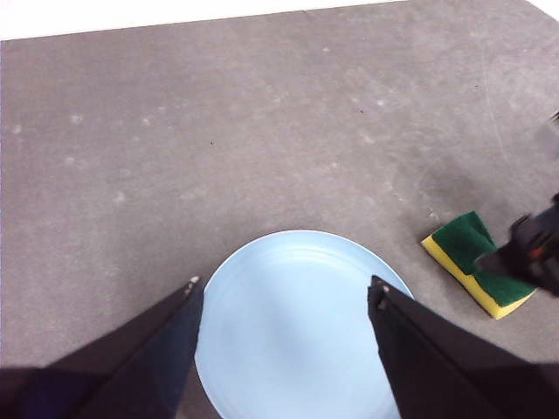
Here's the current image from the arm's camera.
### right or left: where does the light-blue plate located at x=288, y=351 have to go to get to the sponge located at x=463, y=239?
right

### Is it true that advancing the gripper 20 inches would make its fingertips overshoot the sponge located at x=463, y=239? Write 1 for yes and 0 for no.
1

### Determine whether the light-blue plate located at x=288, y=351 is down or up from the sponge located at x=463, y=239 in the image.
down

